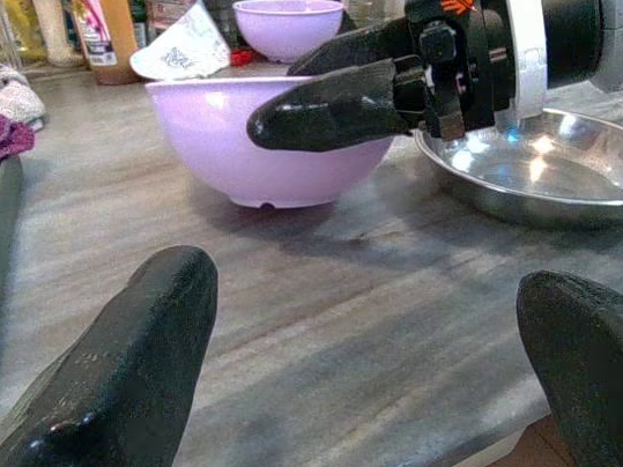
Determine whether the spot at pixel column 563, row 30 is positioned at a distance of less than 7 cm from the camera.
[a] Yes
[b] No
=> b
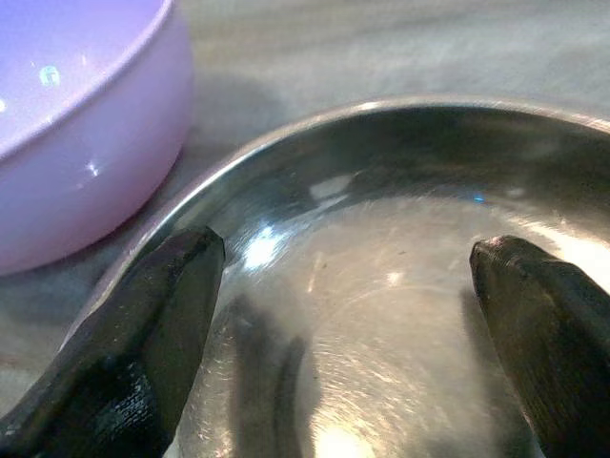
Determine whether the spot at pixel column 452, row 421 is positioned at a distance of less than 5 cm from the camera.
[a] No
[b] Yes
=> a
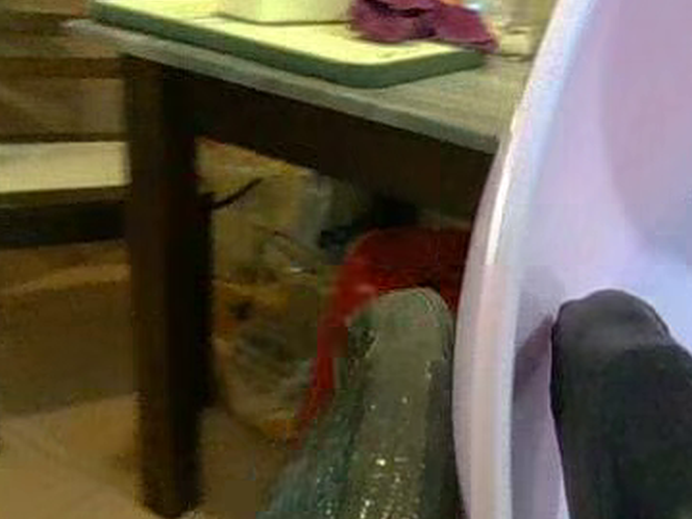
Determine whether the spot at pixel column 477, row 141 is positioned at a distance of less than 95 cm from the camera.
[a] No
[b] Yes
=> b
